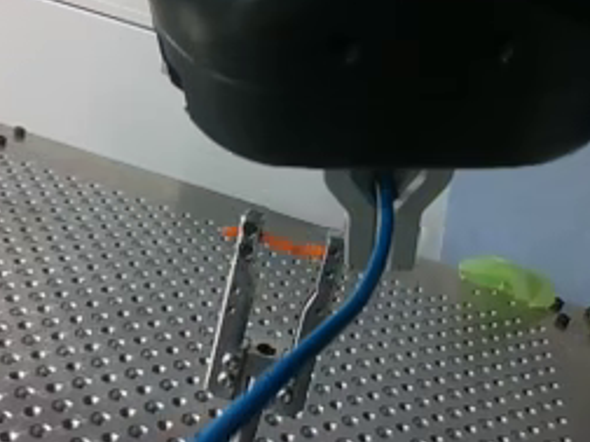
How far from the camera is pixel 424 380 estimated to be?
450mm

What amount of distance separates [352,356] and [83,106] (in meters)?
0.83

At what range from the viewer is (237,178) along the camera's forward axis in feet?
3.70

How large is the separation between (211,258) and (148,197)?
0.10m

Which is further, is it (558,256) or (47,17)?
(47,17)

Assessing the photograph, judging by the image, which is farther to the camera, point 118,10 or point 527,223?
point 118,10

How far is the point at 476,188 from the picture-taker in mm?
831

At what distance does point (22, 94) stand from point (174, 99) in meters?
0.26

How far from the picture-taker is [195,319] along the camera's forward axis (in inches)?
17.93

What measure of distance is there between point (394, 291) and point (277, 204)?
58.6 centimetres

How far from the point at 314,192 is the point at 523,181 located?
0.35 metres

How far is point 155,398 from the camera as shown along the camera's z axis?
376 millimetres

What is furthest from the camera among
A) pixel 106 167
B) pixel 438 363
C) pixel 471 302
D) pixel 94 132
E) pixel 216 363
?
pixel 94 132

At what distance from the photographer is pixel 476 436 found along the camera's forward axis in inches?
16.10

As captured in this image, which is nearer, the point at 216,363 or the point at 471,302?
the point at 216,363

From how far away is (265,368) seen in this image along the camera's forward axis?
0.22 m

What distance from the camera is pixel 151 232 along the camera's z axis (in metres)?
0.55

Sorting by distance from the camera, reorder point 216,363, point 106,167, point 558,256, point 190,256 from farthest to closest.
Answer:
point 558,256
point 106,167
point 190,256
point 216,363

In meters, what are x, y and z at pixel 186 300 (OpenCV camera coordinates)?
(-0.071, 0.052, 0.469)

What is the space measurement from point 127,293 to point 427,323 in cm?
21.4

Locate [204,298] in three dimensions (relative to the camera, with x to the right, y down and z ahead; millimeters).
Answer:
(-60, 52, 478)

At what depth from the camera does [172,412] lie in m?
0.37

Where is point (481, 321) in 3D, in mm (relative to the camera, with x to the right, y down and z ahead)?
(143, 78, 541)
